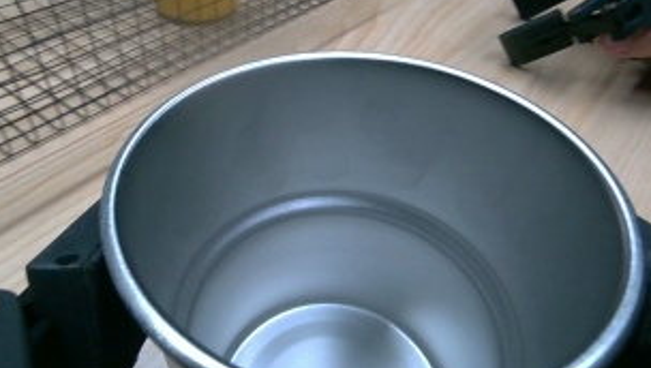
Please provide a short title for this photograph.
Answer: Interior of an Empty Metal Cup
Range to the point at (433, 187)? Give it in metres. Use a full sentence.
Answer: The distance between the lens and the point at (433, 187) is 0.10 m.
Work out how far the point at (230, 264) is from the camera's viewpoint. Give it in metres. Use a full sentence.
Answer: The camera depth at the point at (230, 264) is 0.10 m.
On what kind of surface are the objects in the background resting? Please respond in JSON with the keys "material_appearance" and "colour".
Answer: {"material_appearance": "wood grain", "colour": "light brown"}
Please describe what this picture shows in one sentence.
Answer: The picture looks down into an empty metal cup with a shiny rim, flanked by black gripper parts, with a wire mesh object and a yellow item in the background.
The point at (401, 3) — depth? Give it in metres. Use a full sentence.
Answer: The range from the camera to the point at (401, 3) is 0.37 m.
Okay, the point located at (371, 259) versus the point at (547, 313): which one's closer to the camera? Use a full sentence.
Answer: Weighing the point located at (371, 259) against the point at (547, 313) for camera distance, the nearer is the point at (547, 313).
